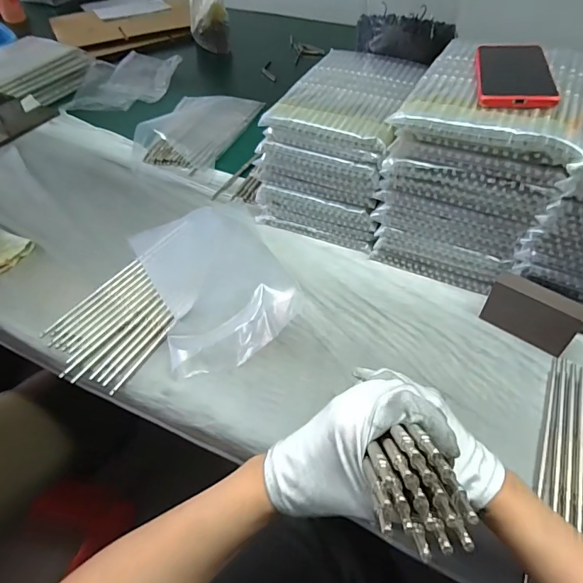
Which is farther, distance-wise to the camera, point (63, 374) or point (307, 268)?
point (307, 268)

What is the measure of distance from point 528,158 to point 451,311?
8.05 inches

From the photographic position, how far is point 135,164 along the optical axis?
77.6 cm

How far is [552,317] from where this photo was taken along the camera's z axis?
1.561ft

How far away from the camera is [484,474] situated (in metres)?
0.323

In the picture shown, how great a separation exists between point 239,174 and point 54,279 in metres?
0.354

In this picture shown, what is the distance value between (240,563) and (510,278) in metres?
0.425

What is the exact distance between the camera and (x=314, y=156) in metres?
0.561

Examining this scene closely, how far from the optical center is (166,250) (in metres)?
0.607

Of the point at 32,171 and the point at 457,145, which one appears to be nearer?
the point at 457,145

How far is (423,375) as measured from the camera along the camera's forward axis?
480mm

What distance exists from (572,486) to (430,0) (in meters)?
0.675

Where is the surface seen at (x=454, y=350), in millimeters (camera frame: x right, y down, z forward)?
(194, 70, 503)

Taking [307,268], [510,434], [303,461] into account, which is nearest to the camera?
[303,461]

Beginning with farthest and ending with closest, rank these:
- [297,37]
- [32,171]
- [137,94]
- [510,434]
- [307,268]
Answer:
1. [297,37]
2. [137,94]
3. [32,171]
4. [307,268]
5. [510,434]

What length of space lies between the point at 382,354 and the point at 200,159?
0.495 metres

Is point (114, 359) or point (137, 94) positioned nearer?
point (114, 359)

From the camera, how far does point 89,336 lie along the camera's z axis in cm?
51.6

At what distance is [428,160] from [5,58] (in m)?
0.968

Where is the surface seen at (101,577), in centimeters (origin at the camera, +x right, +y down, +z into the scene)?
(-12.9, 19.4, 29.1)

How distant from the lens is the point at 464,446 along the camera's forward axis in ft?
1.090

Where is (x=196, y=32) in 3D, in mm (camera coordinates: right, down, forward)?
(-255, -693, 1109)

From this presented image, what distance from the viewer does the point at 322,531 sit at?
0.446 metres
